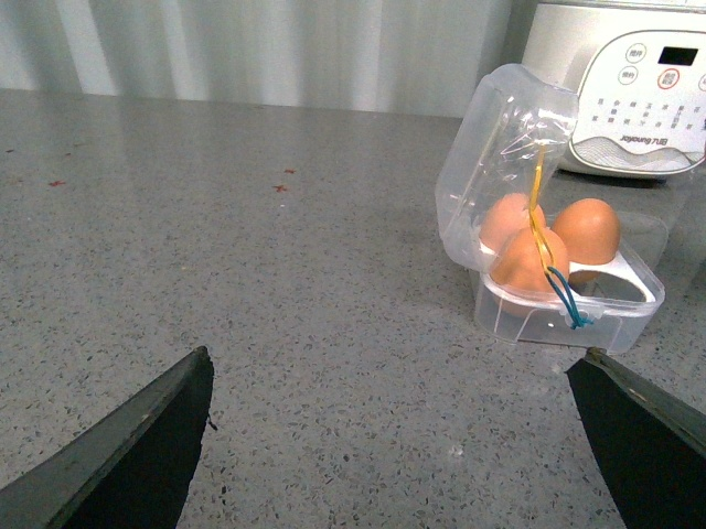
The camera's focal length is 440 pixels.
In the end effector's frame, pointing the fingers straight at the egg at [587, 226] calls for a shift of 14 cm right and 4 cm down.
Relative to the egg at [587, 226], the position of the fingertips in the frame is lower.
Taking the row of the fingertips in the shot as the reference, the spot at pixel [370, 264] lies above it.
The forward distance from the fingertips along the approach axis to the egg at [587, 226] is 17 cm.
